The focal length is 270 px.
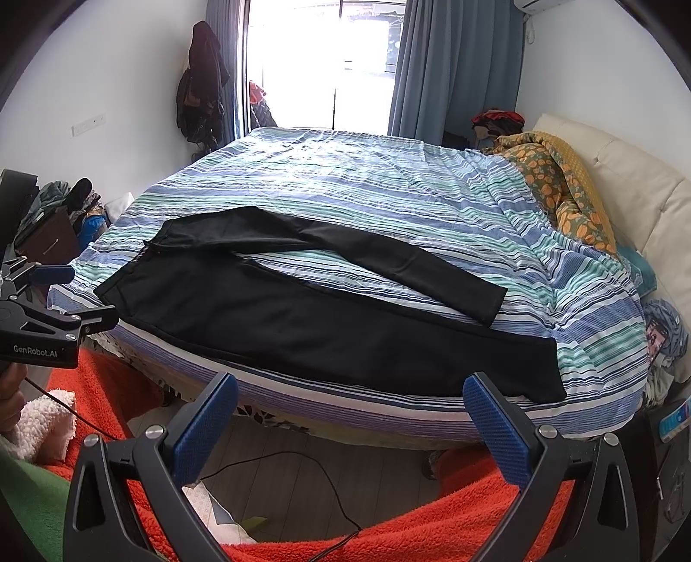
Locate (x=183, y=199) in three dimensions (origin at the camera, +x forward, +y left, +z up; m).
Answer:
(0.728, 0.562, 0.327)

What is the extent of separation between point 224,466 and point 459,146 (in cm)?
269.0

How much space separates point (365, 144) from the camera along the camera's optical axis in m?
1.345

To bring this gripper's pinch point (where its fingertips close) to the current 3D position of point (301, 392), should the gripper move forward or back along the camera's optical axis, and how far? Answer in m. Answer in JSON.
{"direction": "forward", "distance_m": 0.194}

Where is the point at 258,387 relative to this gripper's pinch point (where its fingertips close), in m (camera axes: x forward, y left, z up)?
(0.196, 0.123, -0.085)

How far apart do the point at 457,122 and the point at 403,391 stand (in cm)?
253.2

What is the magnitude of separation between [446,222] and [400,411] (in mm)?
572

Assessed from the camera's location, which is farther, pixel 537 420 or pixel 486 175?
pixel 486 175

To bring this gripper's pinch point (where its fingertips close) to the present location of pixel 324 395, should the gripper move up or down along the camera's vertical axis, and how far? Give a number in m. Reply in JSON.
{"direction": "down", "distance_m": 0.090}

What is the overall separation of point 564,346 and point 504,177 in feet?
2.560

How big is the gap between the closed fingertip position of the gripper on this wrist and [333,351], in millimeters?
230

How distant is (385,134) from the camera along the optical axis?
2229 mm

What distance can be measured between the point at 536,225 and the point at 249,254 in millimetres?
810

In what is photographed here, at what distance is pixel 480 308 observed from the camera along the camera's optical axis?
42.3cm

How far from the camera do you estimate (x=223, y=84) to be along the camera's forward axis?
1786 millimetres

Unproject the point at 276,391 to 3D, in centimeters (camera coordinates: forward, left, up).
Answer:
(32.2, 9.5, -12.4)

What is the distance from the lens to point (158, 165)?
180.2 centimetres

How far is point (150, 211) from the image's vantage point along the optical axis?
2.218 feet

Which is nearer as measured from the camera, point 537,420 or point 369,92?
point 537,420

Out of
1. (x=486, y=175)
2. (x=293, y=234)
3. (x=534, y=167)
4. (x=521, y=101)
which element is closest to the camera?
(x=293, y=234)

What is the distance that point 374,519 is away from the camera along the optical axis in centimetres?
50.3

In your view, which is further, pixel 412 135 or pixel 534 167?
pixel 412 135

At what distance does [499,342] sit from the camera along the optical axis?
0.375m

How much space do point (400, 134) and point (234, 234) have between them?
206.6 cm

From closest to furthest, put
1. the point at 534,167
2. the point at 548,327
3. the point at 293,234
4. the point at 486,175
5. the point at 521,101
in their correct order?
the point at 548,327, the point at 293,234, the point at 534,167, the point at 486,175, the point at 521,101

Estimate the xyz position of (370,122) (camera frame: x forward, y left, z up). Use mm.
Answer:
(2224, -204, 1719)

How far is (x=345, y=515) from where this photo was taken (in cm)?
51.0
